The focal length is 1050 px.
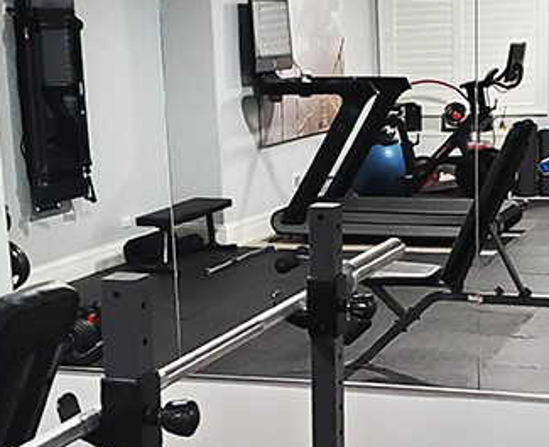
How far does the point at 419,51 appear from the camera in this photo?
299 cm

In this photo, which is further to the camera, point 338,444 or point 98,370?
point 98,370

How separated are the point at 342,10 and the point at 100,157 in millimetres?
930

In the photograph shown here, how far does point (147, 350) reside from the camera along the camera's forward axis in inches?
58.5

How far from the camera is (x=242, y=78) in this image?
10.4 feet

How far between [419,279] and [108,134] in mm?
1094

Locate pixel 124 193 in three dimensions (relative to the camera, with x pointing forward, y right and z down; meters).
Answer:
(3.37, -0.47, -0.10)

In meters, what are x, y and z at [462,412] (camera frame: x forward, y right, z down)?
(3.11, 0.55, 0.55)

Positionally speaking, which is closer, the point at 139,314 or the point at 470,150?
the point at 139,314

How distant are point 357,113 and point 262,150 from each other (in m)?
0.31

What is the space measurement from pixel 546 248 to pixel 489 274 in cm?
19

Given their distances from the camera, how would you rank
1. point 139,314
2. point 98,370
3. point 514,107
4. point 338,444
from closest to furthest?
point 139,314, point 338,444, point 514,107, point 98,370

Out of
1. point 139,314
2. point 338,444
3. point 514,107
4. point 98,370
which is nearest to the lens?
point 139,314

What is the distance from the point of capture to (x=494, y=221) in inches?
118

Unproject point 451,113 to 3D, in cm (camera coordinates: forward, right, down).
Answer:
(297, 51, -31)

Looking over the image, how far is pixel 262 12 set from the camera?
3.13 meters

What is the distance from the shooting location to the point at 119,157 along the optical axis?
11.1ft

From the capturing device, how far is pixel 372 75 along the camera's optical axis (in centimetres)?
305

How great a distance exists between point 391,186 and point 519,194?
1.23 ft

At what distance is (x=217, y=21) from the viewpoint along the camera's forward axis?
316 cm

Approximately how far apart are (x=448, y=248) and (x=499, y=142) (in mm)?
352

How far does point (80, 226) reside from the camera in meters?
3.44
